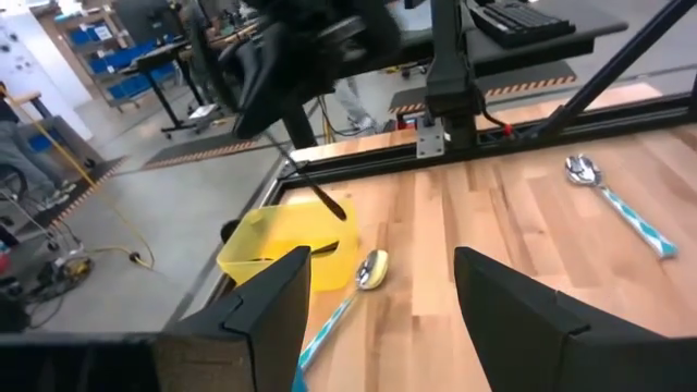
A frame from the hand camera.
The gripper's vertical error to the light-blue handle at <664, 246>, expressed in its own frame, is 12.1 cm down.
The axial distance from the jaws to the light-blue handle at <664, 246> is 24.0 cm.
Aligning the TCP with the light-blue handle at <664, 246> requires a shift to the right.
